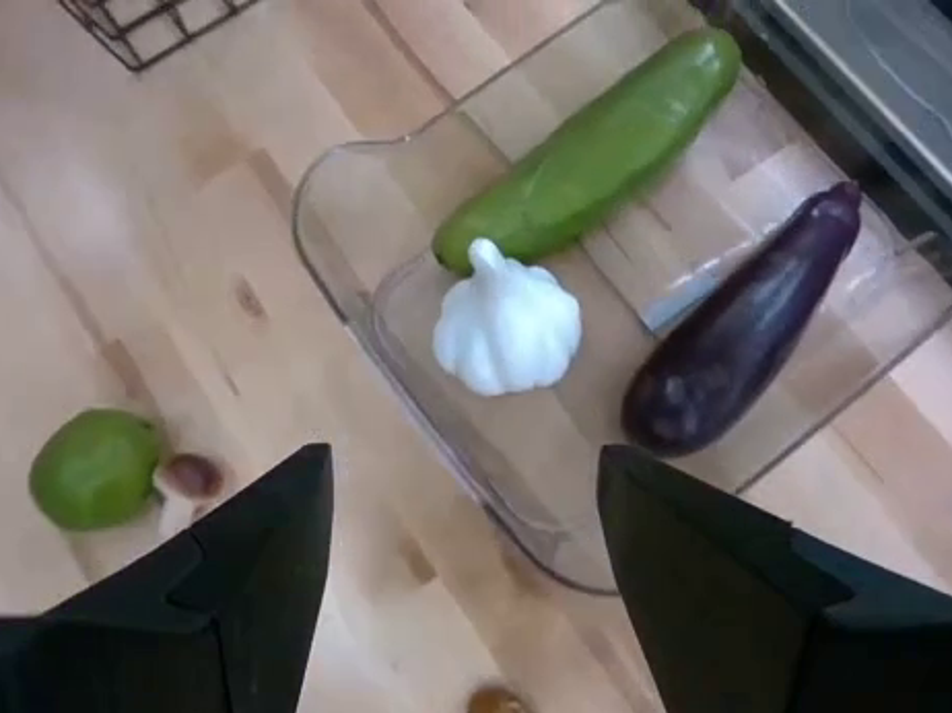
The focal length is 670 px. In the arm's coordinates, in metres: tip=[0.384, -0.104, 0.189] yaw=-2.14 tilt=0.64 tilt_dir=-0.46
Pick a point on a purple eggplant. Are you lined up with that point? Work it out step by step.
Purple eggplant: at (699, 382)
Spot straight below the gripper: (478, 531)
Error right in the picture ≈ 0.088 m
Error up in the picture ≈ 0.057 m
Picture right, in the arm's axes = (cos(yaw), sin(yaw)) = (cos(-2.14), sin(-2.14)) = (-0.539, -0.842)
Picture up, in the arm's axes = (-sin(yaw), cos(yaw)) = (0.842, -0.539)
Move = error right × picture right + error up × picture up = 0.088 × (-0.539, -0.842) + 0.057 × (0.842, -0.539) = (0.001, -0.105) m
Goal = tip + move = (0.384, -0.104) + (0.001, -0.105) = (0.385, -0.209) m
Length of the move = √(0.001² + (-0.105)²) = 0.105 m
Lined up (within 0.02 m)? 0.105 ≥ 0.02, so no
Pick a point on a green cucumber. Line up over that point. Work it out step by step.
Green cucumber: at (608, 155)
Spot straight below the gripper: (478, 531)
Error right in the picture ≈ 0.058 m
Error up in the picture ≈ 0.152 m
Picture right, in the arm's axes = (cos(yaw), sin(yaw)) = (cos(-2.14), sin(-2.14)) = (-0.539, -0.842)
Picture up, in the arm's axes = (-sin(yaw), cos(yaw)) = (0.842, -0.539)
Move = error right × picture right + error up × picture up = 0.058 × (-0.539, -0.842) + 0.152 × (0.842, -0.539) = (0.097, -0.131) m
Goal = tip + move = (0.384, -0.104) + (0.097, -0.131) = (0.481, -0.235) m
Length of the move = √(0.097² + (-0.131)²) = 0.163 m
Lined up before the move (within 0.02 m)? 0.163 ≥ 0.02, so no
